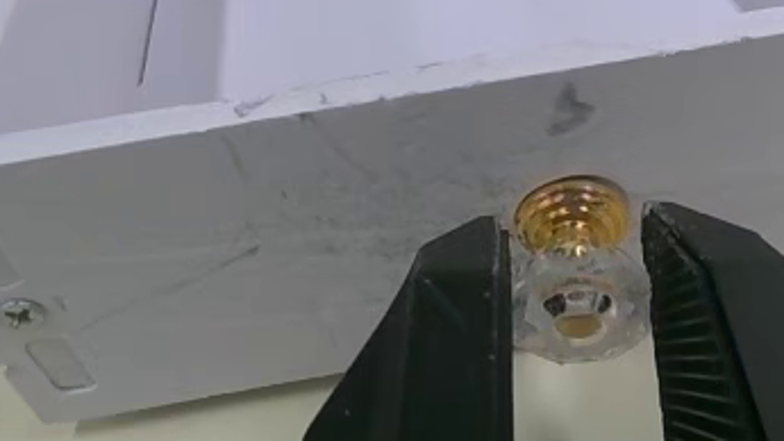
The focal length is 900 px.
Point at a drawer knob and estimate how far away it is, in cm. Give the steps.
Pixel: (576, 276)
Edge pixels: (577, 175), (582, 362)
Apparent size = √((582 − 577)² + (362 − 175)²) = 187 px
Real size ≈ 2.2 cm
Distance from the camera = focal length × real size / apparent size = 900 × 2.2 / 187 = 10.6 cm
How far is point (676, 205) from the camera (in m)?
0.097
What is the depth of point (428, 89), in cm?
9.0
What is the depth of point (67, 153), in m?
0.090
